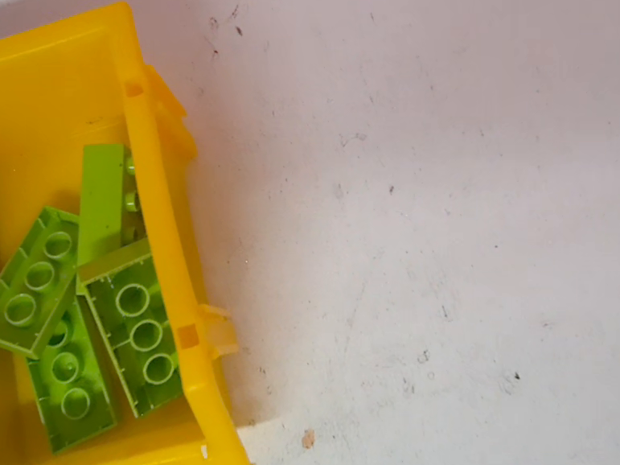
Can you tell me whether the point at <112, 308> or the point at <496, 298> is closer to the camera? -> The point at <112, 308>.
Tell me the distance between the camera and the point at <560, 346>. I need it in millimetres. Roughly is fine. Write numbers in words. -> Two hundred fifty-two millimetres.
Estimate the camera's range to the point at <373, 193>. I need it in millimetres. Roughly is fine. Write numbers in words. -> Two hundred sixty-eight millimetres.
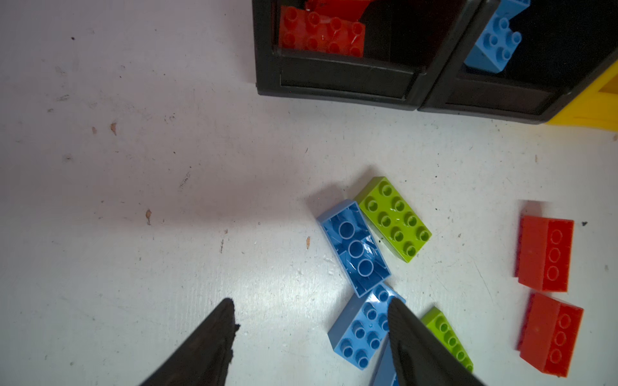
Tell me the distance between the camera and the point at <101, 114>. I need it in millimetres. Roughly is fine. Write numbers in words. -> One hundred fifty-four millimetres.
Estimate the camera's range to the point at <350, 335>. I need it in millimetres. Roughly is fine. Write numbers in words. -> One hundred seventy-two millimetres.
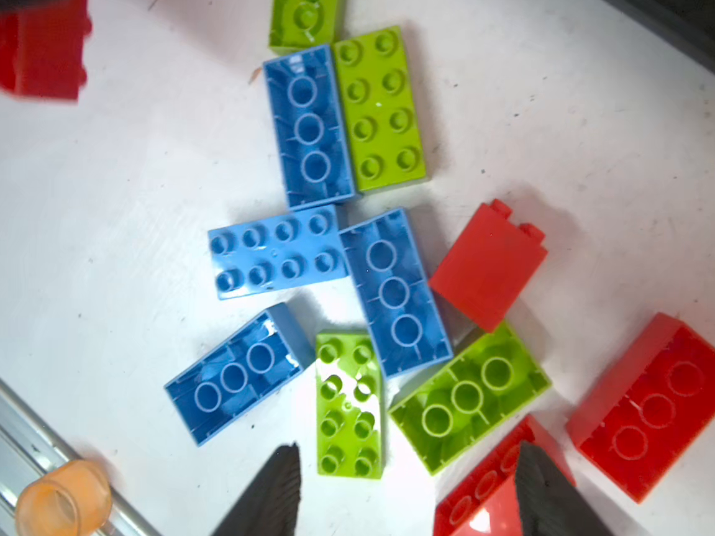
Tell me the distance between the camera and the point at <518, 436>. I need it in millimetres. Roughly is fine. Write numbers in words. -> One hundred eighty-seven millimetres.
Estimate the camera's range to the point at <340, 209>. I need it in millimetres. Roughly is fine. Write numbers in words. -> One hundred ninety-five millimetres.
